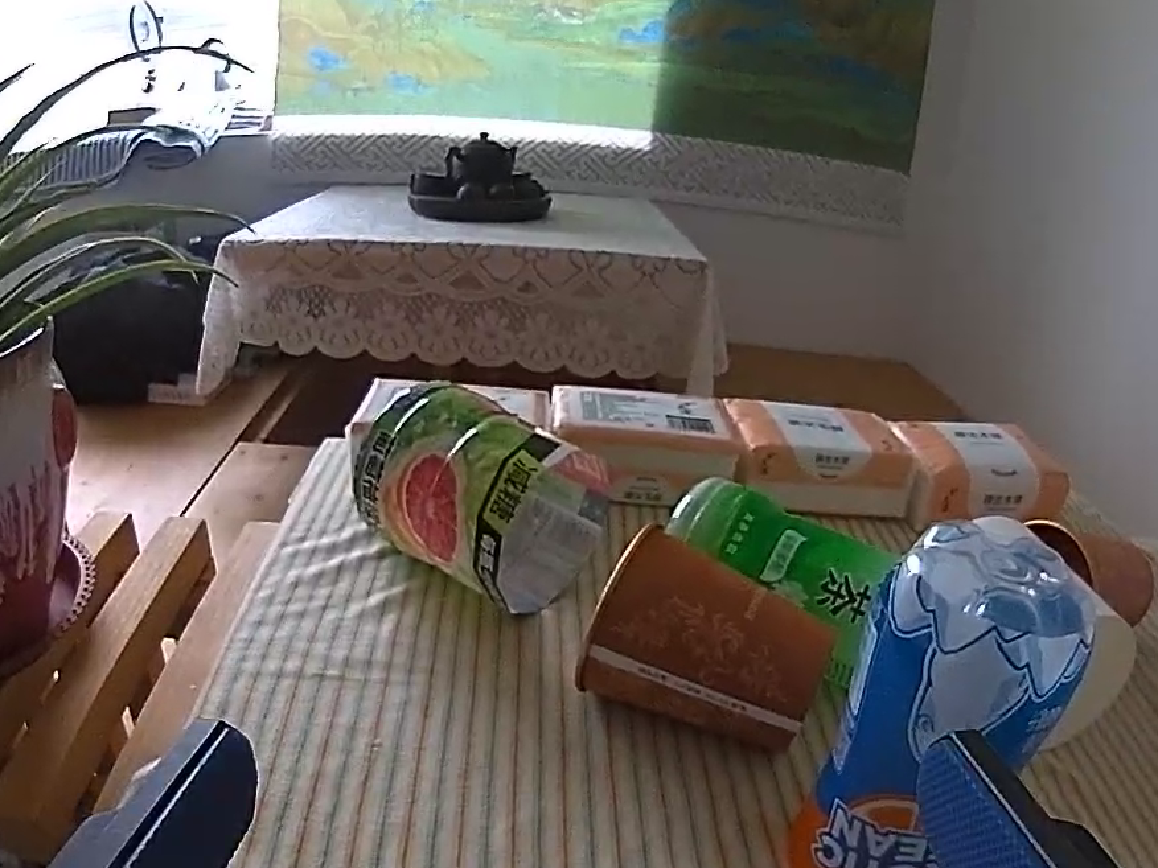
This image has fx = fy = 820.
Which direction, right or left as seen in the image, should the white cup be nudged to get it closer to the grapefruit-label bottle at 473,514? Left
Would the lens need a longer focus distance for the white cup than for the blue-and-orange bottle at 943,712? Yes
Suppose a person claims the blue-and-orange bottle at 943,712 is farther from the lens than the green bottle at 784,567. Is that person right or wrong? Wrong
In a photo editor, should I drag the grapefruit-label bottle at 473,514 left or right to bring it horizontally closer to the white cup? Right
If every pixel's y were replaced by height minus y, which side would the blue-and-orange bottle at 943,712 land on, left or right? Right
